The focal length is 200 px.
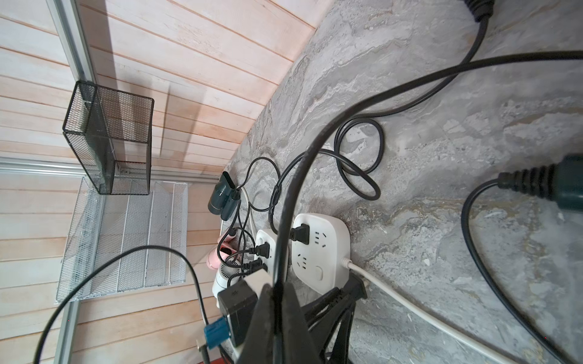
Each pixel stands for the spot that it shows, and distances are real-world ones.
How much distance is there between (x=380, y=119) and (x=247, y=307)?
0.788 feet

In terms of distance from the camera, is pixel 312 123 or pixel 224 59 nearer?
pixel 312 123

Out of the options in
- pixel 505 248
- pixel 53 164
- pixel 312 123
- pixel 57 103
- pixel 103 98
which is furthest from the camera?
pixel 53 164

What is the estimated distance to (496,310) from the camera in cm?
15.8

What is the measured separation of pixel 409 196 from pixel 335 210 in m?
0.108

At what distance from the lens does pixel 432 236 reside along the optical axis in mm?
197

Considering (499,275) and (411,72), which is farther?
(411,72)

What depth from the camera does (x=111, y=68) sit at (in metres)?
0.446

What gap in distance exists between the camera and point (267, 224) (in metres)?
0.494

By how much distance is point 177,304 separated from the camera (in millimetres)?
746

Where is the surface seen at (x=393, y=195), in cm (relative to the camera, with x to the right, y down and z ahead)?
(13.1, 1.7, 23.3)

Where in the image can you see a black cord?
(303, 176)

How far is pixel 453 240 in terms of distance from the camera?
0.602 feet

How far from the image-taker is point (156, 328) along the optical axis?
69.7 cm

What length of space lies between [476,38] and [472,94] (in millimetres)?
42

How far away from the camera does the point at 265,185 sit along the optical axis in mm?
515

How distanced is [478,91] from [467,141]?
0.129ft

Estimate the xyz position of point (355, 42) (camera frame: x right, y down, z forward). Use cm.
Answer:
(10.9, -18.4, 29.3)
